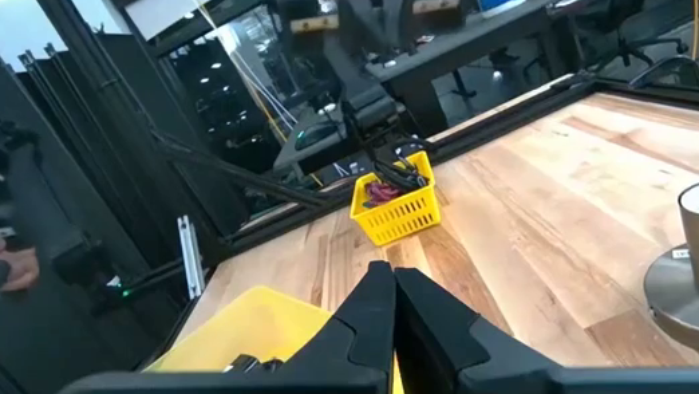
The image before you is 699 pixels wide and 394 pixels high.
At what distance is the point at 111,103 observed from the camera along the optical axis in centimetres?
73.1

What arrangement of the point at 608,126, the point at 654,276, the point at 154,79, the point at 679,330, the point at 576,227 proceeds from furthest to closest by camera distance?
the point at 154,79
the point at 608,126
the point at 576,227
the point at 654,276
the point at 679,330

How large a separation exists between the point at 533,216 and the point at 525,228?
0.023 metres

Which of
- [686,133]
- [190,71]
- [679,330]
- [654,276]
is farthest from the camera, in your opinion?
[190,71]

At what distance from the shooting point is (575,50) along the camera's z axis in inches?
127.37

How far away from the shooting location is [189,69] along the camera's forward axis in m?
3.511

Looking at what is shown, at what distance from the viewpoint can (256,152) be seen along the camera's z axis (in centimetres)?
364.8

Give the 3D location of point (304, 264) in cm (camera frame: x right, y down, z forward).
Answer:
(-6.5, 9.9, 63.3)

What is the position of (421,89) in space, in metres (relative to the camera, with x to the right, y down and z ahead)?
(0.173, -0.258, 1.046)

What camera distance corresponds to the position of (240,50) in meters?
3.462

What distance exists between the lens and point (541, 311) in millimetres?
340

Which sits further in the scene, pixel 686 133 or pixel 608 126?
pixel 608 126

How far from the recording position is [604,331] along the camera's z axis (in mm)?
296

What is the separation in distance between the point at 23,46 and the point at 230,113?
139.3cm

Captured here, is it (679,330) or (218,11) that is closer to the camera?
(679,330)

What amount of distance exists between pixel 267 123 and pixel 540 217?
3299 mm

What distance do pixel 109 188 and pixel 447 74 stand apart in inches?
97.06

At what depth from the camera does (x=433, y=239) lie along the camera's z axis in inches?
20.66

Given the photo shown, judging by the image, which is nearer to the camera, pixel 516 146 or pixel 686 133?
pixel 686 133

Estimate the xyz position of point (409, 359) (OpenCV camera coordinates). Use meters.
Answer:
(0.012, 0.031, 0.083)

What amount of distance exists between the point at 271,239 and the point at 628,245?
1.918 ft

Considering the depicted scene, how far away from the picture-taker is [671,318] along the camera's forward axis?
0.263 m

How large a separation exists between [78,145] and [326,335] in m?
3.103
